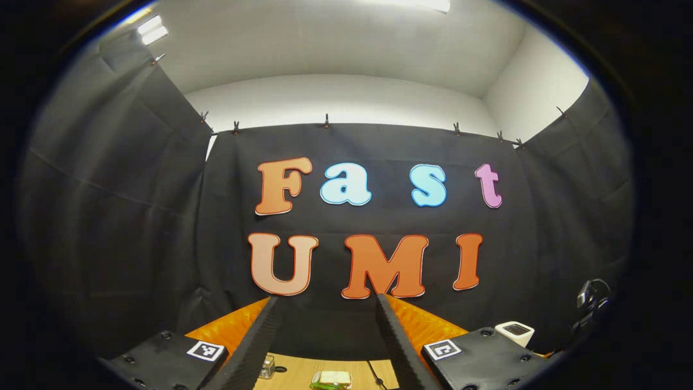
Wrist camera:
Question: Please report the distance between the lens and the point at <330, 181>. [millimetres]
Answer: 875

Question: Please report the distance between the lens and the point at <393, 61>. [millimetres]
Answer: 1936

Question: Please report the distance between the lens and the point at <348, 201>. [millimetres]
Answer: 841

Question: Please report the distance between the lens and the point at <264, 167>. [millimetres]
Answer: 914

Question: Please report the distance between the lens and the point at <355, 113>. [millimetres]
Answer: 1994

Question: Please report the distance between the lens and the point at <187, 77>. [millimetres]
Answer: 1825

